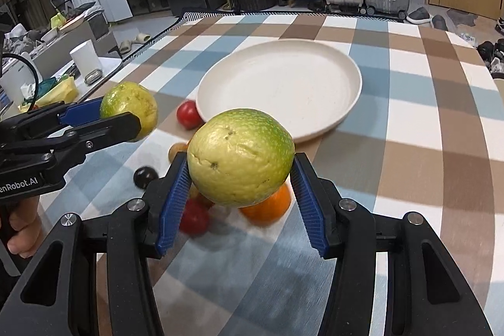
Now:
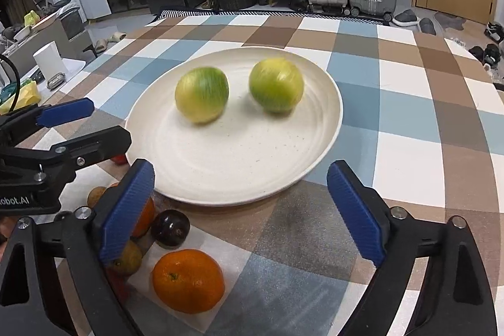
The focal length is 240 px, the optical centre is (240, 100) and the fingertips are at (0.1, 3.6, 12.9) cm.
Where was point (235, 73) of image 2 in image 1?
[275, 60]
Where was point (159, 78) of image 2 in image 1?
[213, 66]
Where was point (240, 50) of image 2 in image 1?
[277, 42]
